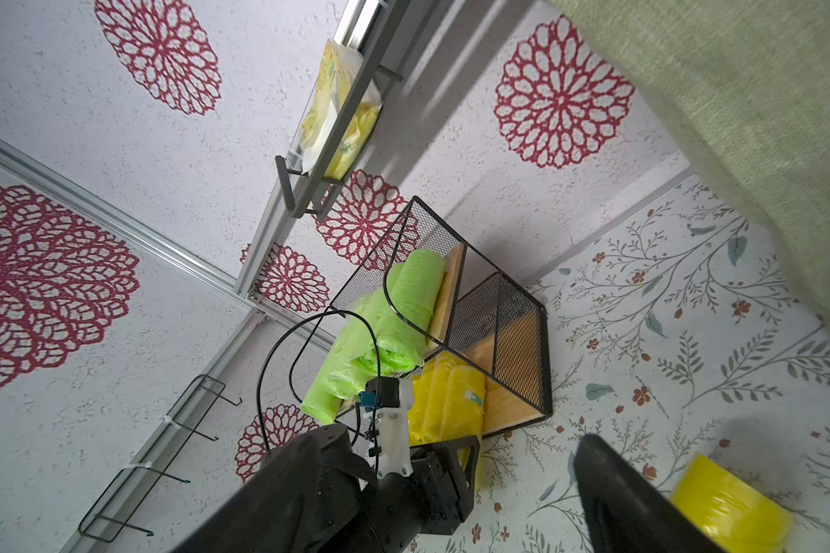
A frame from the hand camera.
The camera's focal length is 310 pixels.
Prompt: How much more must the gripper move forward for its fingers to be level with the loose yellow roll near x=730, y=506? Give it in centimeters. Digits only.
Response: 4.6

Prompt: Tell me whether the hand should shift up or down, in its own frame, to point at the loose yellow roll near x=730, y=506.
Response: down

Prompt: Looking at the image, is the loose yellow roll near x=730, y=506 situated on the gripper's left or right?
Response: right

